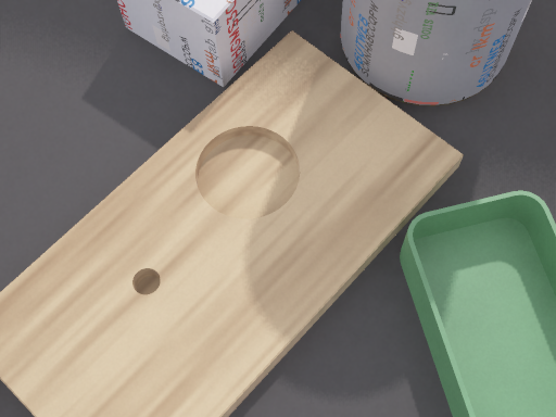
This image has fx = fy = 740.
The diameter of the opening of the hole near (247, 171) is 3.7 cm.
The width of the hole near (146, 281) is 0.9 cm.
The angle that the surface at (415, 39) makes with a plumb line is 0 degrees.
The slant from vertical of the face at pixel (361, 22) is 0 degrees.
